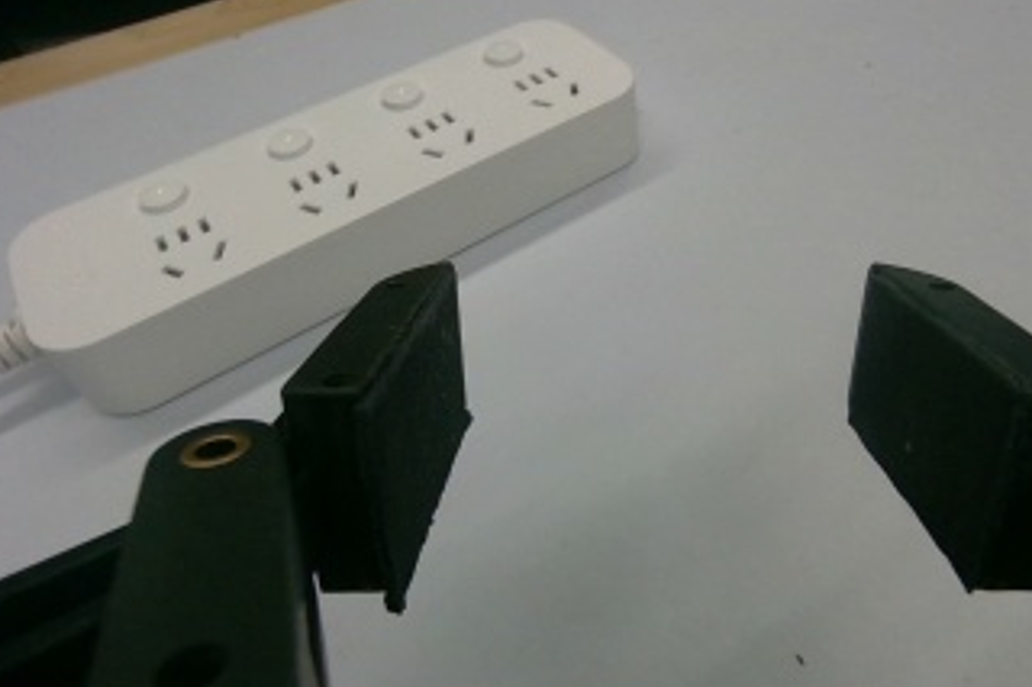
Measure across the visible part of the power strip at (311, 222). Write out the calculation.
Real span ≈ 19.1 cm
Edges: (29, 339), (629, 92)
Apparent span = √((629 − 29)² + (339 − 92)²) = 649 px
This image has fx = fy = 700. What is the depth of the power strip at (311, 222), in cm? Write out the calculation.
Depth = focal length × real span / apparent span = 700 × 19.1 / 649 = 20.6 cm
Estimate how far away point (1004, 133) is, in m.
0.267
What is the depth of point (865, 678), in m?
0.151
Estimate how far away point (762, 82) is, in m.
0.299
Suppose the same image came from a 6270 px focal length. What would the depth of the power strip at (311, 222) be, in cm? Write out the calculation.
Depth = focal length × real span / apparent span = 6270 × 19.1 / 649 = 184.5 cm
